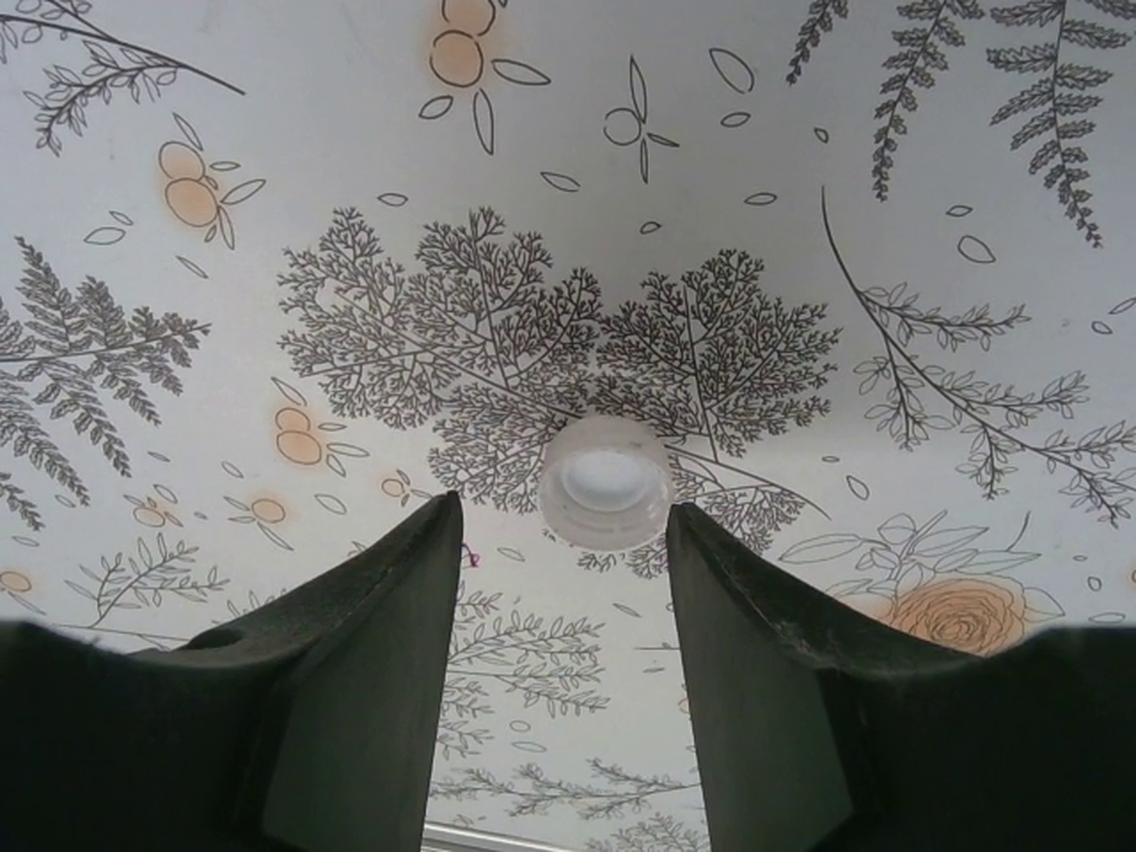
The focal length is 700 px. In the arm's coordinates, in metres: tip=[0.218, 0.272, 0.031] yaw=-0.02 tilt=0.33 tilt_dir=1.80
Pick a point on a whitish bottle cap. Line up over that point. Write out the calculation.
Whitish bottle cap: pixel (606, 480)
Going straight down, the gripper lands at: (570, 470)
Error right in the image ≈ 0.008 m
Error up in the image ≈ -0.003 m
Image right, in the arm's axes = (cos(yaw), sin(yaw)) = (cos(-0.02), sin(-0.02)) = (1.000, -0.020)
Image up, in the arm's axes = (-sin(yaw), cos(yaw)) = (0.020, 1.000)
Move = error right × image right + error up × image up = 0.008 × (1.000, -0.020) + (-0.003) × (0.020, 1.000) = (0.008, -0.003) m
New position = tip + move = (0.218, 0.272) + (0.008, -0.003) = (0.226, 0.269) m
Distance to move = √(0.008² + (-0.003)²) = 0.009 m
Lined up to begin with (within 0.02 m)? 0.009 < 0.02, so yes
